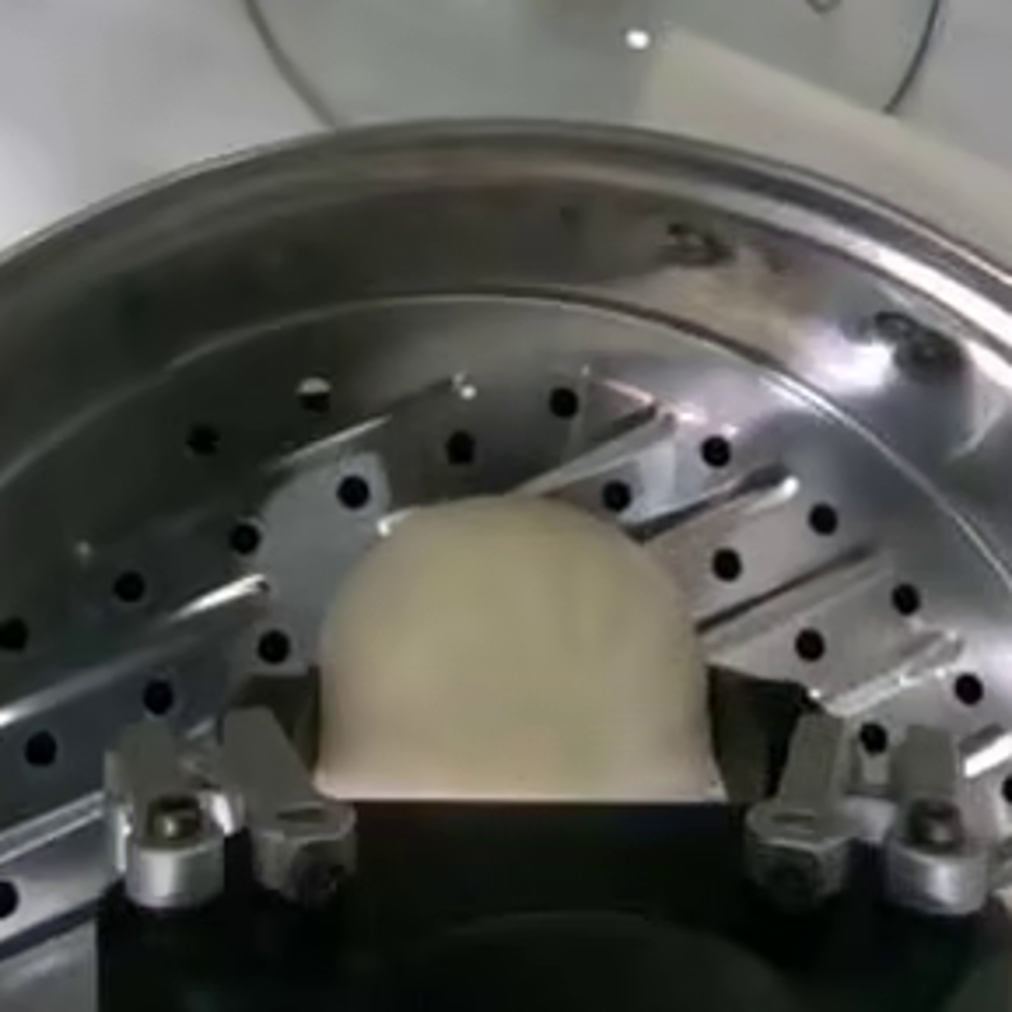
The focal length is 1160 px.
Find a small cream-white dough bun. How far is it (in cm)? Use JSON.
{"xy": [513, 663], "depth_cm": 22.6}
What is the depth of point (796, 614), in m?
0.24
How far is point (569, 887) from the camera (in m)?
0.15
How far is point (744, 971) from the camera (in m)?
0.13
